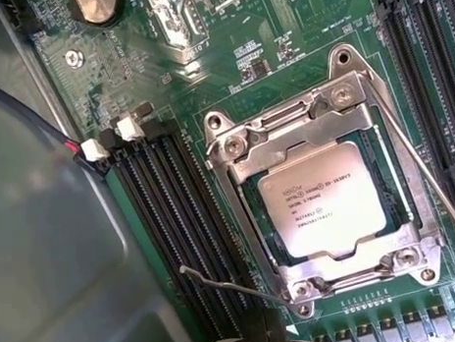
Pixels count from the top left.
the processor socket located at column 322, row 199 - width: 4.3 cm
